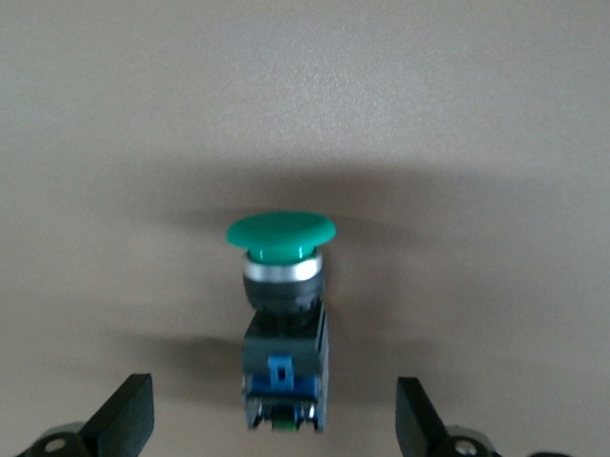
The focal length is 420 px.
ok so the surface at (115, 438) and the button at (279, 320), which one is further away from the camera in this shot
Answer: the button at (279, 320)
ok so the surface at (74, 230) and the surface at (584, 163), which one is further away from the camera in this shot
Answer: the surface at (74, 230)
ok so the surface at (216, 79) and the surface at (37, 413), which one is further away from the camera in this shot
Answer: the surface at (37, 413)
